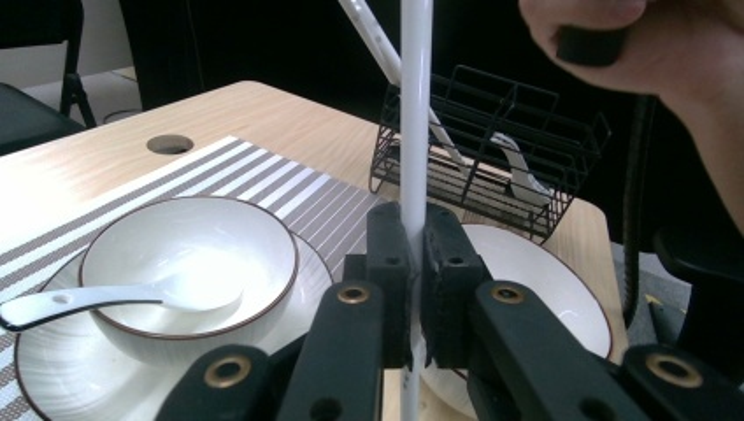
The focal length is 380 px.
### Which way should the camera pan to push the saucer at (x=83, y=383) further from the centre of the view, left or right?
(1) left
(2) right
(2) right

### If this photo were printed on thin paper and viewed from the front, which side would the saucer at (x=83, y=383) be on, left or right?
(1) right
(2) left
(2) left

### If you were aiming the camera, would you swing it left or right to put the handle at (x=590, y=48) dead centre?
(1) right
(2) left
(1) right

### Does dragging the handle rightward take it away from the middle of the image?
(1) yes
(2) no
(1) yes

